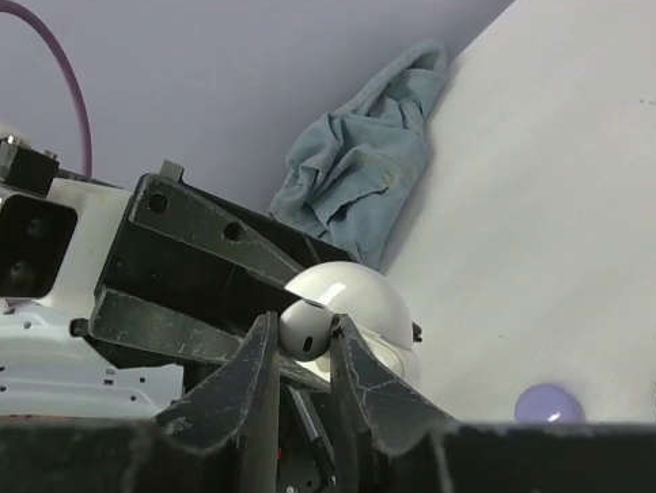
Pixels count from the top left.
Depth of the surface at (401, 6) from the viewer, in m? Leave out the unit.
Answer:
0.691
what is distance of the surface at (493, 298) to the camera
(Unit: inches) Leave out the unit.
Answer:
20.2
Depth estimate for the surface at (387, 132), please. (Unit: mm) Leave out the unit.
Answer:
650
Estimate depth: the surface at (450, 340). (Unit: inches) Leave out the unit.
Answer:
20.5
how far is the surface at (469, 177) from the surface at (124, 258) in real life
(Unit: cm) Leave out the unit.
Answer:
46.3
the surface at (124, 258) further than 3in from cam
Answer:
yes
